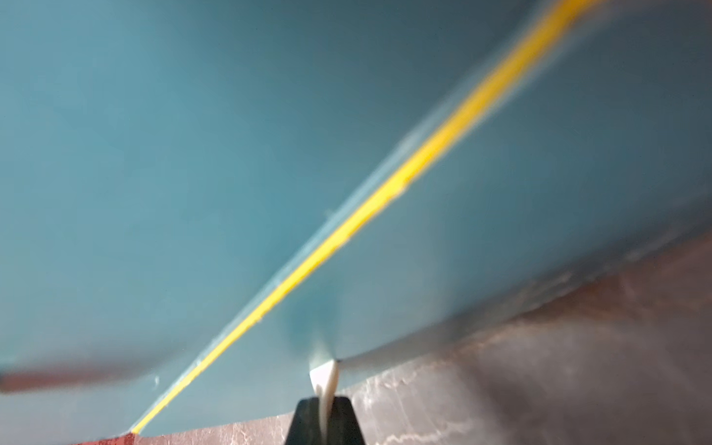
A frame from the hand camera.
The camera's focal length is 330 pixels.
Query: Depth to the point at (204, 441), please. Measure in meters. Round it.
Result: 0.27 m.
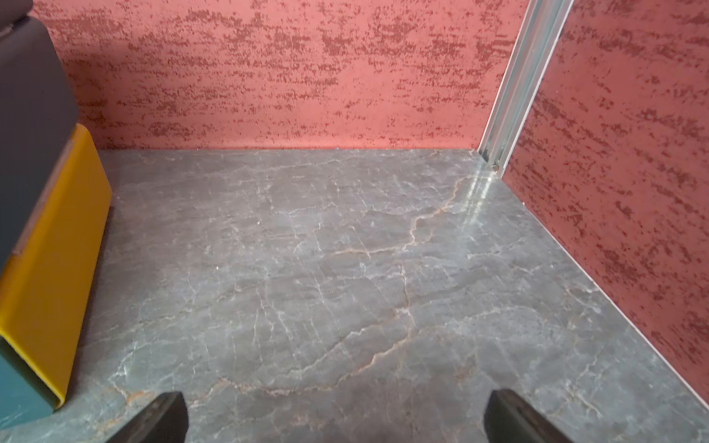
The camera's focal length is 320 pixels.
Query: Depth to the point at (34, 168), please. Measure in meters. Round it.
Result: 0.18 m.
